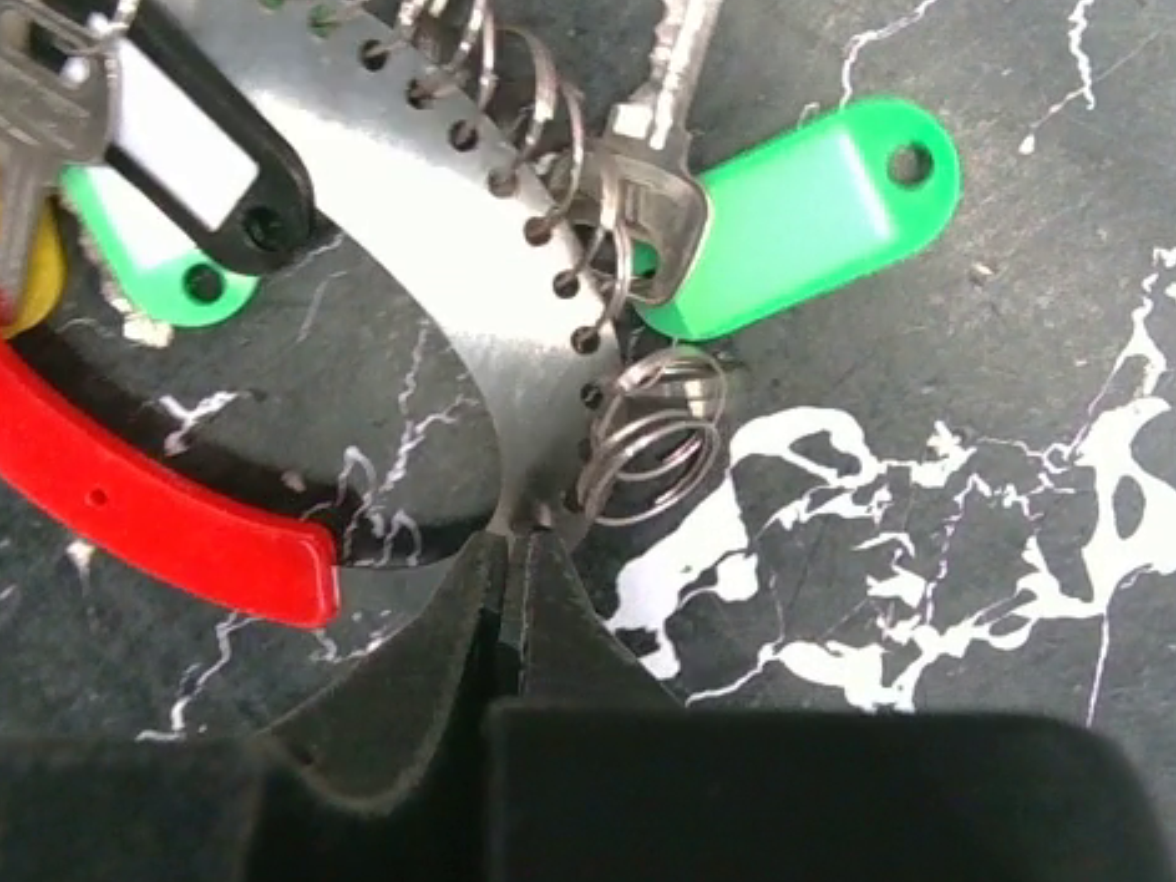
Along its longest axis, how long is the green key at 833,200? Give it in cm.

3.8 centimeters

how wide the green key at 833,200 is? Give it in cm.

2.2 centimeters

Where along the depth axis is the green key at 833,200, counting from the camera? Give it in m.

0.144 meters

